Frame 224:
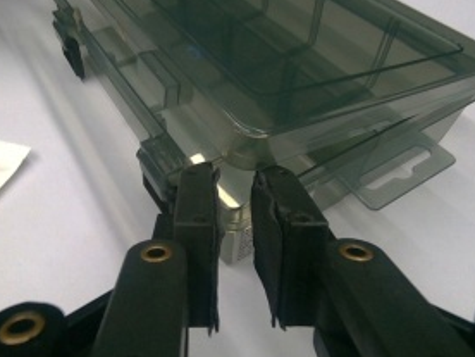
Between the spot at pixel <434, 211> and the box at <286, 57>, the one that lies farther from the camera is the box at <286, 57>.
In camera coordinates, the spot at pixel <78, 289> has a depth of 5.4 inches.
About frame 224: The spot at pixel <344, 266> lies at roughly 2.7 inches from the camera.
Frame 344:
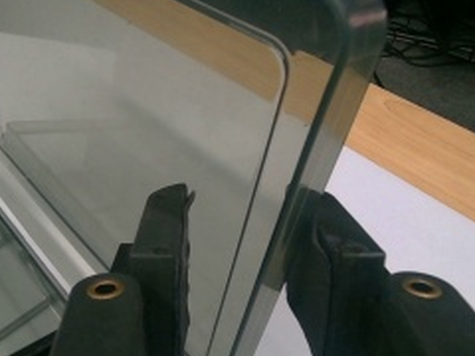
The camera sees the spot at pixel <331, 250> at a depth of 3.0 inches.
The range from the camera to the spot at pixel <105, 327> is 2.3 inches.
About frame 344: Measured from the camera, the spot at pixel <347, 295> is 3.0 inches away.
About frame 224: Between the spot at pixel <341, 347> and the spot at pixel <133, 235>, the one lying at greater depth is the spot at pixel <133, 235>.
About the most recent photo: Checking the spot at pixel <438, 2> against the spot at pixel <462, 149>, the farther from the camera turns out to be the spot at pixel <438, 2>.
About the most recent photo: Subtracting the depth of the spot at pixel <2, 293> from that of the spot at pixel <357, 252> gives -4.9 inches.
